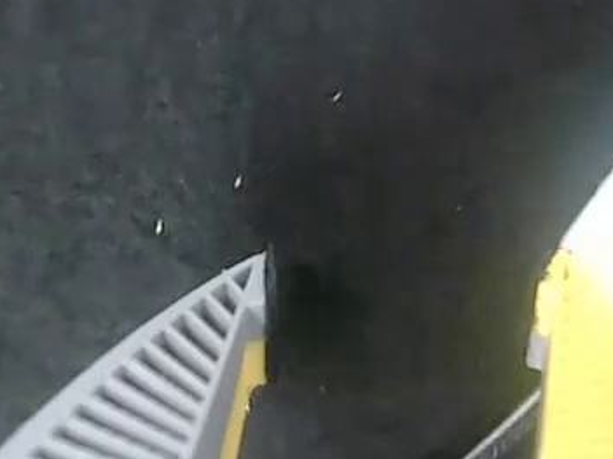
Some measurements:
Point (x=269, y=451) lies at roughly 6 inches from the camera.
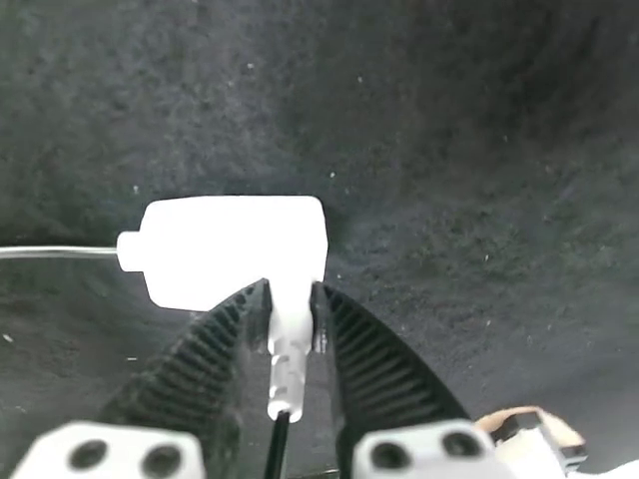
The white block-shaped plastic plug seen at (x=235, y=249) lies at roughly 5 inches from the camera.
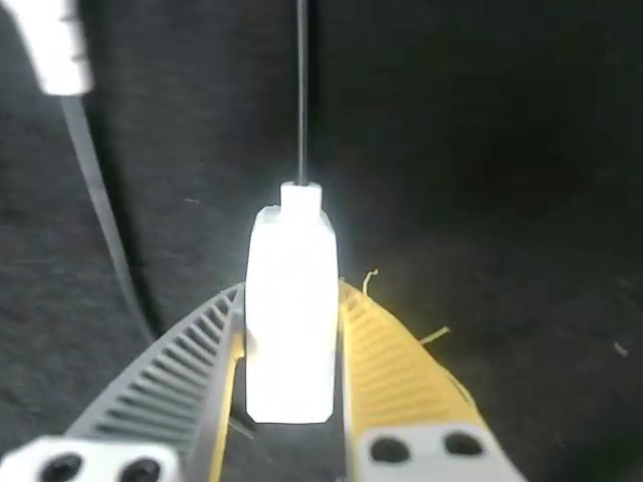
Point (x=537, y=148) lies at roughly 5 inches from the camera.
